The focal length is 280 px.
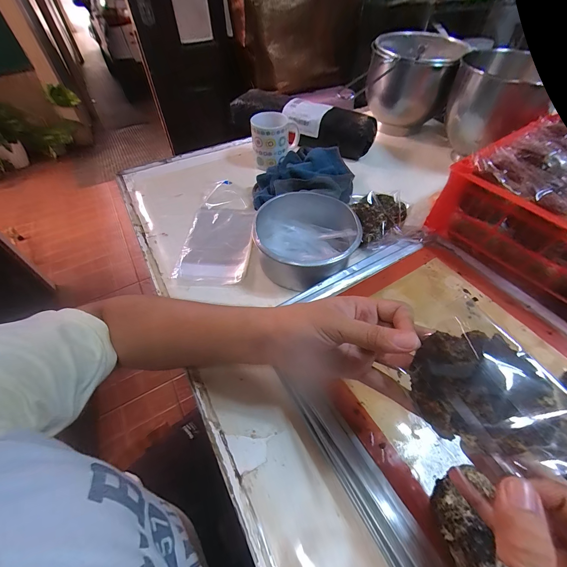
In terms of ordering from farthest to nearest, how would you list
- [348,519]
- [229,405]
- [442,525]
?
1. [229,405]
2. [348,519]
3. [442,525]

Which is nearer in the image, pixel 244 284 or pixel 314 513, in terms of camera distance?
pixel 314 513

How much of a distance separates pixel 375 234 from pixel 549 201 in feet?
0.713

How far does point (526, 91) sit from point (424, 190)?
0.235 metres

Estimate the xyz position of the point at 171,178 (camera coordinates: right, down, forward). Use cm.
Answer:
(-25.4, -23.8, 63.4)

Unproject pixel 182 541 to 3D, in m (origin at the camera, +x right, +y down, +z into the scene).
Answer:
(-0.109, 0.280, 0.302)

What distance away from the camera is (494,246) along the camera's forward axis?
16.38 inches

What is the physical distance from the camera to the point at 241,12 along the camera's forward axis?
1272 millimetres

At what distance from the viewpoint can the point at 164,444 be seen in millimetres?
563

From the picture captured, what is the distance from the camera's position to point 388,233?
0.473 meters

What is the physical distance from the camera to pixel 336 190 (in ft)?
1.767

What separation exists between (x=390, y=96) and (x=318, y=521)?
89.6 cm

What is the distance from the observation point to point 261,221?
1.563 ft

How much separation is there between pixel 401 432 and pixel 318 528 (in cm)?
11.9

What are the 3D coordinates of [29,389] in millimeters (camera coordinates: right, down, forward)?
(-210, 87, 230)

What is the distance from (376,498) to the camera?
9.81 inches

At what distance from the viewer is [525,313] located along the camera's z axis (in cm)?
37.1

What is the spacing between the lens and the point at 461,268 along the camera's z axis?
419mm

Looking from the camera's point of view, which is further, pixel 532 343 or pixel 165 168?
pixel 165 168

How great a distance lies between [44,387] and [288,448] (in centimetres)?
23.8

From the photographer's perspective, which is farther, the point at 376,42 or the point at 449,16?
the point at 449,16

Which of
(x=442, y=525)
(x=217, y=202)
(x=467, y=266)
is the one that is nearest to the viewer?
(x=442, y=525)

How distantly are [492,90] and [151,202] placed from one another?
729 mm
